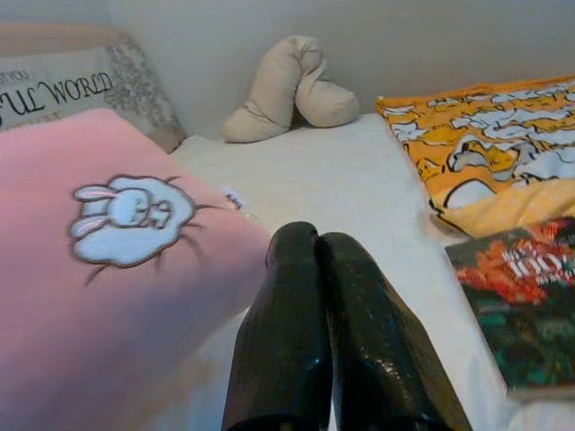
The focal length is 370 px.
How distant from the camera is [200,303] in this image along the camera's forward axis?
0.805ft

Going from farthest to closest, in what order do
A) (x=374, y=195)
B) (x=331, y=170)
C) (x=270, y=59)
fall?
(x=270, y=59) → (x=331, y=170) → (x=374, y=195)

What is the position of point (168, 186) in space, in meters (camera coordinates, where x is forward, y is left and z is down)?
(0.278, 0.090, -0.020)

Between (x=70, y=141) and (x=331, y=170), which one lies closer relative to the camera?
(x=70, y=141)

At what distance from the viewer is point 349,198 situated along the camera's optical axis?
0.665 m

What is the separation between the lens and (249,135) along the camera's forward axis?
1.203 metres

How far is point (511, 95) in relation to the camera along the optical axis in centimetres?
106.8

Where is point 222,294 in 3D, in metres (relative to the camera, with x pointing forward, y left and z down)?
(0.258, 0.045, 0.057)

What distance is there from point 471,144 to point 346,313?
0.740 metres

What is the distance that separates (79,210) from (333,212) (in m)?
0.444

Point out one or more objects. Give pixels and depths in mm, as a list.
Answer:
- pillow [107,269]: 217 mm

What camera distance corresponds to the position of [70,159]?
0.263 m

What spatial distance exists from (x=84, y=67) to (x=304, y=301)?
126.7 centimetres

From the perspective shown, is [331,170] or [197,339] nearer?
[197,339]

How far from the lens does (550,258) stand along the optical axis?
36.5cm

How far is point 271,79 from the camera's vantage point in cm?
118.3

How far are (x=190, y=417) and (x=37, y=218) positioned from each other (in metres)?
0.206

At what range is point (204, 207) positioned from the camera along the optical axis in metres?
0.277
